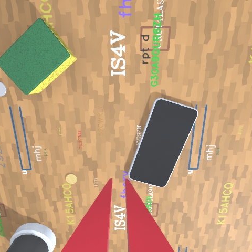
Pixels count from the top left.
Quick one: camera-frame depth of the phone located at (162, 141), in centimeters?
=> Approximately 27.4cm.
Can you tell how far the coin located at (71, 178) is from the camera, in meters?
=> Its depth is about 0.295m.
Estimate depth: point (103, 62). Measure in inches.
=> The camera is 9.6in from point (103, 62).
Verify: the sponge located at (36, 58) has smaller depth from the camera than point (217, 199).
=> yes
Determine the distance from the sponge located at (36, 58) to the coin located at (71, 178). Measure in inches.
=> Just about 8.4in.
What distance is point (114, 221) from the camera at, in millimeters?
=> 328mm.
